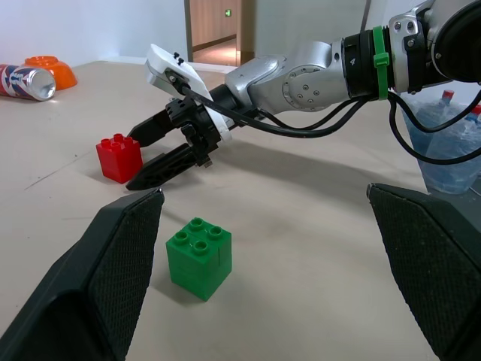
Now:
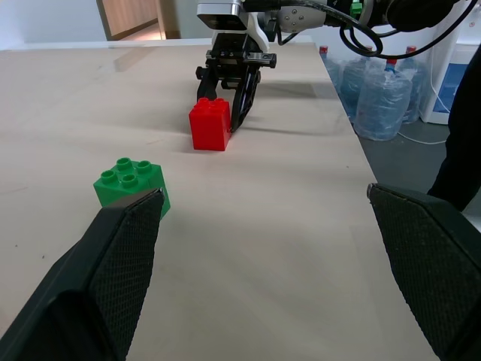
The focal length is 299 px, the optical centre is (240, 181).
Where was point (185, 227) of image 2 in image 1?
[243, 297]
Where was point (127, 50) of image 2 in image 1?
[207, 75]
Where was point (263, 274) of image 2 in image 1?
out of view
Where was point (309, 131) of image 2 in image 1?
hidden
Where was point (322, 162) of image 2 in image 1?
hidden
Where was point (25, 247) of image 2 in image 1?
hidden
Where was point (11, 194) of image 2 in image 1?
[89, 219]
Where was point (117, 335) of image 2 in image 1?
on the gripper
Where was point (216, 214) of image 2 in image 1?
[276, 289]
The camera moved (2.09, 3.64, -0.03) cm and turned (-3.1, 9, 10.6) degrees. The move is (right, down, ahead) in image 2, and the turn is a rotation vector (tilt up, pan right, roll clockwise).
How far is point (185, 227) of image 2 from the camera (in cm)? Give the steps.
Match in image 1: (243, 297)
Lens distortion: small
Corrected for the turn = (243, 297) rotated by (3.1, -9, -10.6) degrees = (216, 281)
Shift in y = 281 - 227 = 54 px
Pixels from centre = 281 - 181 = 100 px
Depth = (focal length * move down - pixels from centre * move ahead) / shift = (299 * 3.64 - 100 * (-0.03)) / 54 = (1088.36 - (-3)) / 54 = 1091.36 / 54 = 20.2 cm
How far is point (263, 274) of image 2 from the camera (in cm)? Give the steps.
Match in image 1: out of view, so can't triangulate
Depth ≈ 16.3 cm
